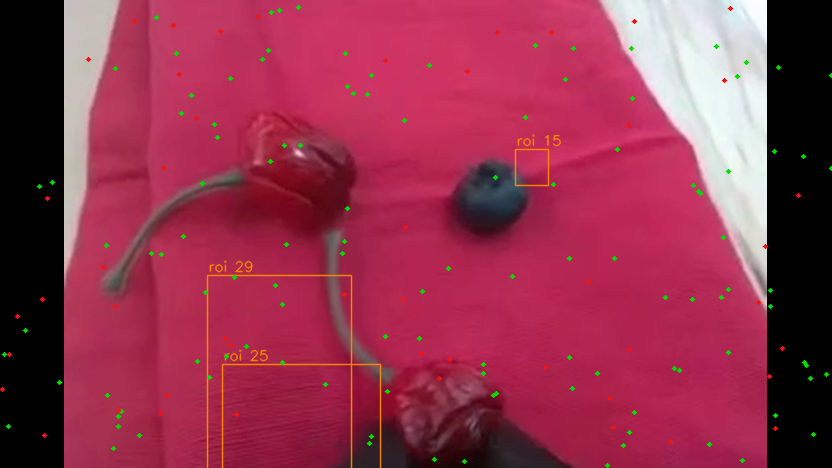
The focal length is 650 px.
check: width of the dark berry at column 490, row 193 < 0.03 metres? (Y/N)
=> Y
